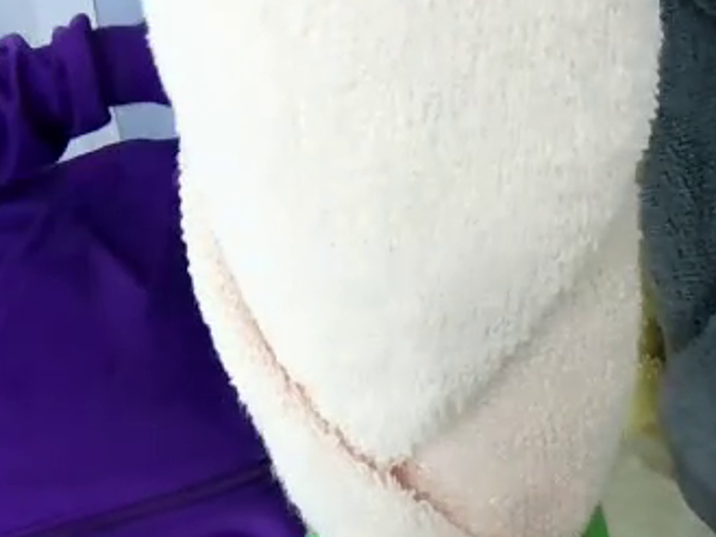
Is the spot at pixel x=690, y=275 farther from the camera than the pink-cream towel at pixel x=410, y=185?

yes

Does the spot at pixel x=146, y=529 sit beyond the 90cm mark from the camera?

no

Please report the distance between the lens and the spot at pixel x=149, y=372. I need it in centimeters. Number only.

45.2

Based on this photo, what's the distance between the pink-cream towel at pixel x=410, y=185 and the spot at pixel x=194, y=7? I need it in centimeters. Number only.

3.1

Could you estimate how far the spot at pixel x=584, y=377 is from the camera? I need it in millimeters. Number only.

98

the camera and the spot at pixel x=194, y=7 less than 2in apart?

no

